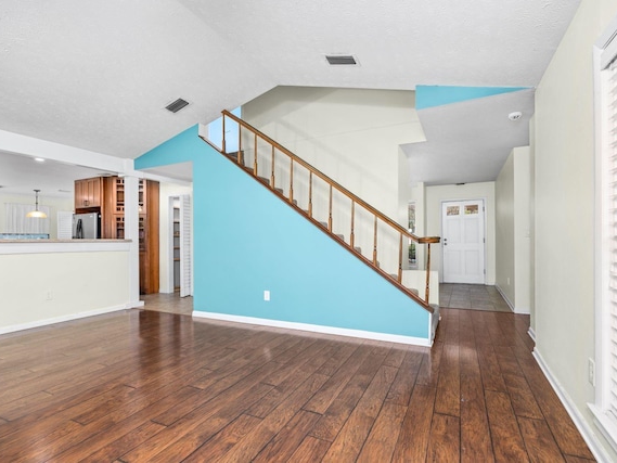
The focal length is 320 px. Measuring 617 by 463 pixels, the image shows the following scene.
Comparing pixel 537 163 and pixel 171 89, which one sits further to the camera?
pixel 171 89

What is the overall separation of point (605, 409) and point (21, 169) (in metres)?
7.82

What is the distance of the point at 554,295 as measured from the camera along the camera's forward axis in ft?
6.92

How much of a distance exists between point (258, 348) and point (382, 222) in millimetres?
2198

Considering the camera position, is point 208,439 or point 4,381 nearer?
point 208,439

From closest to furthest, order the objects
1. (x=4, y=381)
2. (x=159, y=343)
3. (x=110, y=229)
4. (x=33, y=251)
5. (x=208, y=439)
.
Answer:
(x=208, y=439) < (x=4, y=381) < (x=159, y=343) < (x=33, y=251) < (x=110, y=229)

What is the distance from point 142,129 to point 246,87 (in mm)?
1500

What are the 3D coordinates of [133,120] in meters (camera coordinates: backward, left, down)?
(-3.96, 2.11, -1.34)

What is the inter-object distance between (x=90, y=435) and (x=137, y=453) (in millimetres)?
357

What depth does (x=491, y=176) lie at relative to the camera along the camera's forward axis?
239 inches

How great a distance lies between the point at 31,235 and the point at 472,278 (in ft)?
25.6

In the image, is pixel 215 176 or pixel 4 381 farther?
pixel 215 176

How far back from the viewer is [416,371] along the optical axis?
245 centimetres

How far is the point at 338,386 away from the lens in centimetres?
222

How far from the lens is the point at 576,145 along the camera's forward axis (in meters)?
1.74

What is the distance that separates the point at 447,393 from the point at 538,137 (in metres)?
2.07

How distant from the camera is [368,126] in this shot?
429 cm

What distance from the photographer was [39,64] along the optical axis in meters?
2.85

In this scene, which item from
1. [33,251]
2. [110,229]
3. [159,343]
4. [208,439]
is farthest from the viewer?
[110,229]

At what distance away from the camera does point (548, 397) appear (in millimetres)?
2007

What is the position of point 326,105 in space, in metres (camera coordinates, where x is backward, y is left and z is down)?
(-4.54, -0.26, -1.77)

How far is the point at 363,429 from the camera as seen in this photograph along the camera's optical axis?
1.72 metres

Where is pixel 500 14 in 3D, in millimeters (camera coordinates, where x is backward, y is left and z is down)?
(-1840, -1108, -1251)
